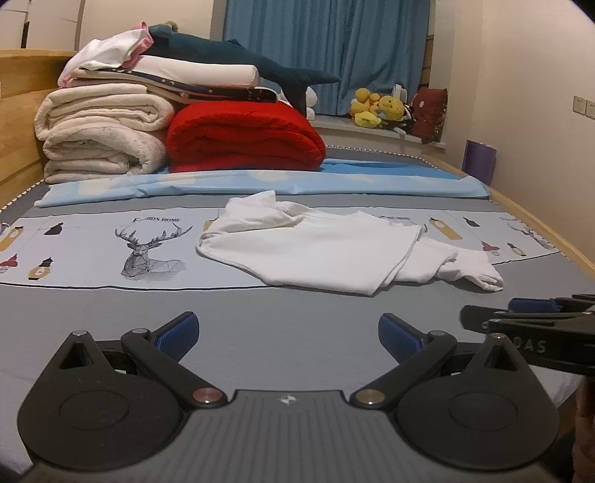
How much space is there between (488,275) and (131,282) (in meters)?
0.737

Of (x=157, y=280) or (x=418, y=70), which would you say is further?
(x=418, y=70)

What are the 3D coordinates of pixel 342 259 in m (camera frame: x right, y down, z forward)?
(0.109, 0.026, 0.545)

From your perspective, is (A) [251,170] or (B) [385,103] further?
(B) [385,103]

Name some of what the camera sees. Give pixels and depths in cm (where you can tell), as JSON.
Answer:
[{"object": "blue curtain", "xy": [327, 48], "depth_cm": 169.8}, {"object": "rumpled white cotton garment", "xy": [319, 249], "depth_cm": 57.1}, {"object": "dark teal plush shark", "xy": [242, 59], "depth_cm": 91.7}, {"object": "deer drawing", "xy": [146, 265], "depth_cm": 47.2}, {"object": "folded red fleece blanket", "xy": [242, 137], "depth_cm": 88.4}, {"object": "light blue folded sheet", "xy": [260, 185]}]

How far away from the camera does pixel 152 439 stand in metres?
0.041

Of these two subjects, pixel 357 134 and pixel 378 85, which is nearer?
pixel 357 134

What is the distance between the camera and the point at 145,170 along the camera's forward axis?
0.832m

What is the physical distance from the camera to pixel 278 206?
2.371 ft

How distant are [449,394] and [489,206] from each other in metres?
1.244

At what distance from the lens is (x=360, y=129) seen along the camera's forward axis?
1.465m

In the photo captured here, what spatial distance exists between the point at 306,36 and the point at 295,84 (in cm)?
110.1

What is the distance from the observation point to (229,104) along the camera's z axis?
878 millimetres

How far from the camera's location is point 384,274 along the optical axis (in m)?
0.513

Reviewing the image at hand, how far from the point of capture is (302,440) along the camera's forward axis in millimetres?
46

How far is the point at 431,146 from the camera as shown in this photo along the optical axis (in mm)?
1561

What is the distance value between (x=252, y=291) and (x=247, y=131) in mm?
637

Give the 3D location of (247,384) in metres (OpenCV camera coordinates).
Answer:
(-0.047, 0.163, 0.298)
